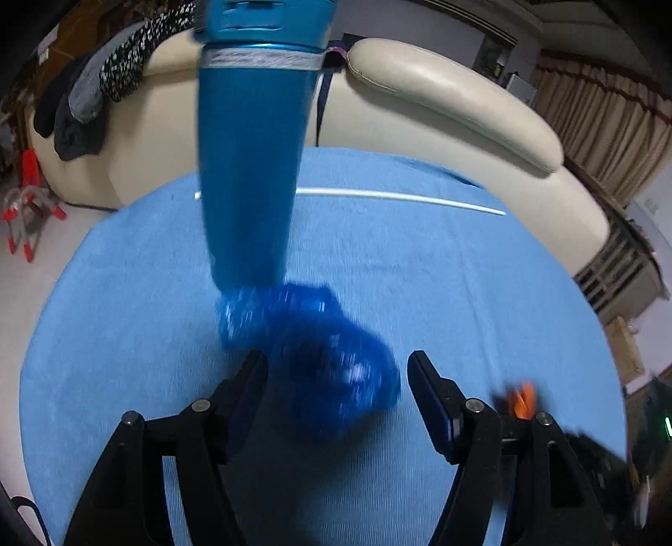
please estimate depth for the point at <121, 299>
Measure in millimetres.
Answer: roughly 187 mm
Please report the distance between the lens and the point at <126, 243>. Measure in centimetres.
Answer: roughly 22.6 cm
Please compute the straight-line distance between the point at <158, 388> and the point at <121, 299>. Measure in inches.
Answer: roughly 4.0 in
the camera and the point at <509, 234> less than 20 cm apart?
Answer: no
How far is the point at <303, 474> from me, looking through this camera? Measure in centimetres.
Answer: roughly 14.3 cm
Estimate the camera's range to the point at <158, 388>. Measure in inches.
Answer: roughly 6.1 in
